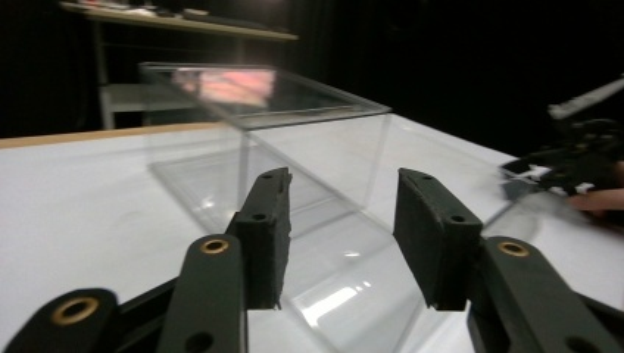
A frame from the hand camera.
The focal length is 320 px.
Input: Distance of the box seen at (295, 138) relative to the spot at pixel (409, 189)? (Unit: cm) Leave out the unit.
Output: 15
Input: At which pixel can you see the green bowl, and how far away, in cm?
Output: no green bowl in this image
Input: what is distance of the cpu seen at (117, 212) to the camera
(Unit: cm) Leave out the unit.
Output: cpu not visible
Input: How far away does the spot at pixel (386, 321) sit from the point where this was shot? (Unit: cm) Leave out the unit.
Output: 22
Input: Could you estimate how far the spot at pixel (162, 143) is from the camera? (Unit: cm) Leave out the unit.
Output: 31
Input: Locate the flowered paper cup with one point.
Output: can't see any flowered paper cup
